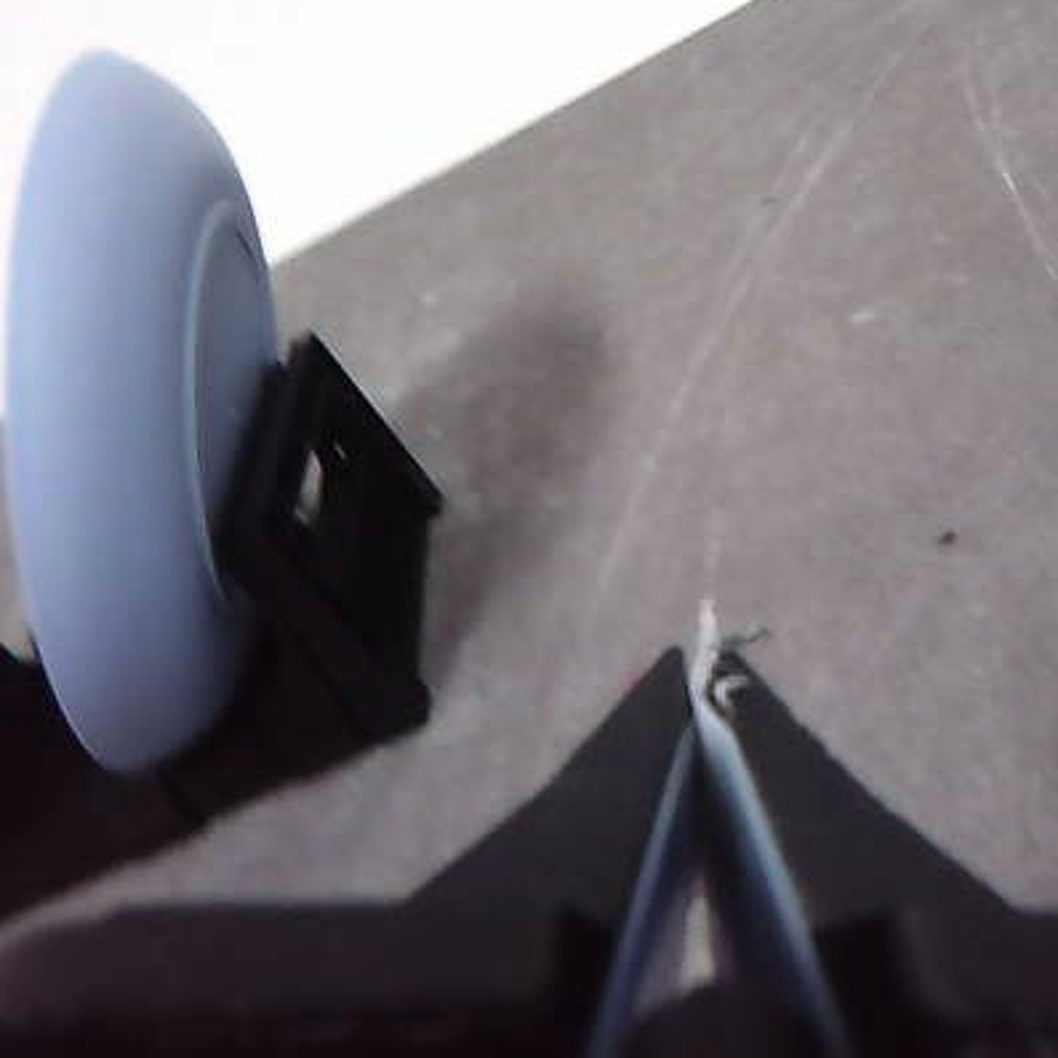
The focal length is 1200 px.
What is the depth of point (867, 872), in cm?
8.4
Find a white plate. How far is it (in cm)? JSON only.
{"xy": [139, 305], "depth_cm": 27.7}
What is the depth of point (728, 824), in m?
0.100
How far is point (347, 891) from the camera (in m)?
0.311
